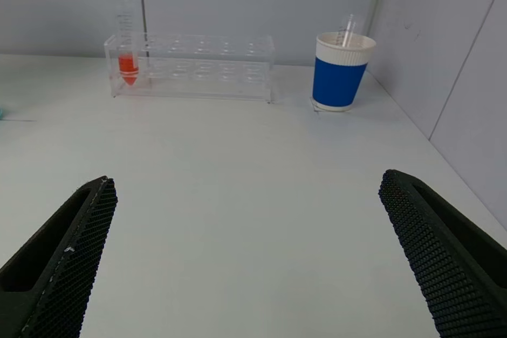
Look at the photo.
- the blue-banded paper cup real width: 6cm
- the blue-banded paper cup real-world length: 9cm
